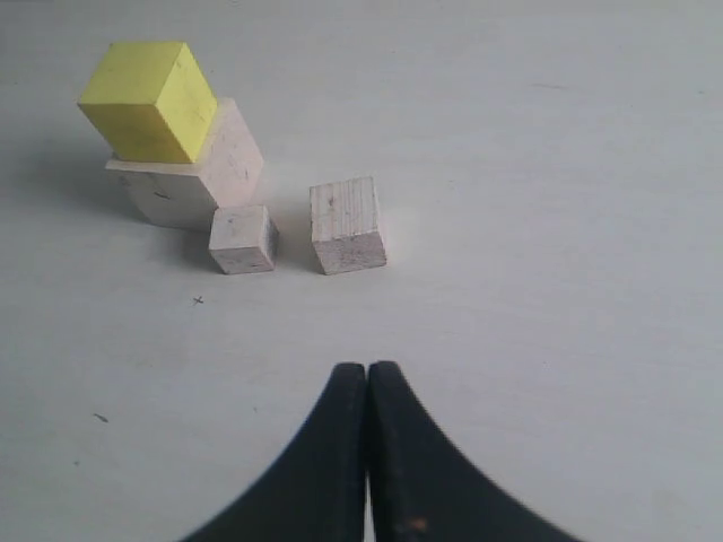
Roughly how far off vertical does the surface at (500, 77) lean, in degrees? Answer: 90
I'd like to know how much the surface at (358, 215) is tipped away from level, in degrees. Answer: 1
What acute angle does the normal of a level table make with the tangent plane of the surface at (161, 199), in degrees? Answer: 0
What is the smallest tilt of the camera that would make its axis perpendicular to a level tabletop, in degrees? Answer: 31
